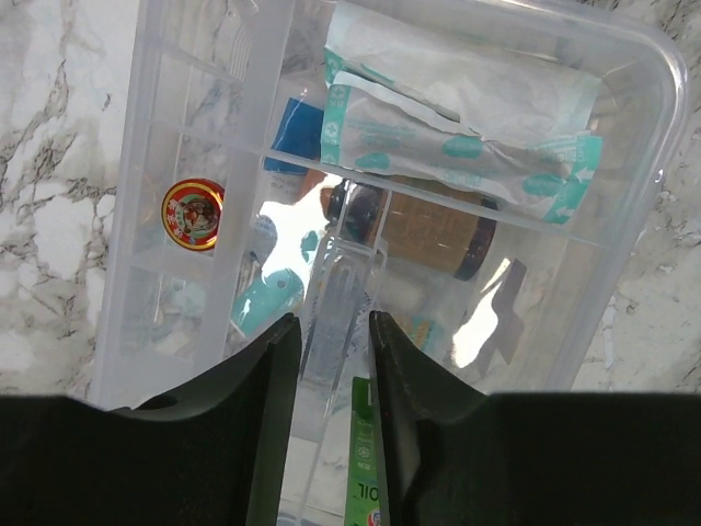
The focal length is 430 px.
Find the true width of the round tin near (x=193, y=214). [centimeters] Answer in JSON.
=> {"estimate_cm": 2.1}
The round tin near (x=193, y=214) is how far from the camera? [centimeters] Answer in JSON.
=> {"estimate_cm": 15.0}
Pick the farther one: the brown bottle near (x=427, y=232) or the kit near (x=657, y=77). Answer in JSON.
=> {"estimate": "brown bottle"}
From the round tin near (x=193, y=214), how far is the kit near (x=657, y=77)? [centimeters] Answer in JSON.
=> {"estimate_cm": 14.9}
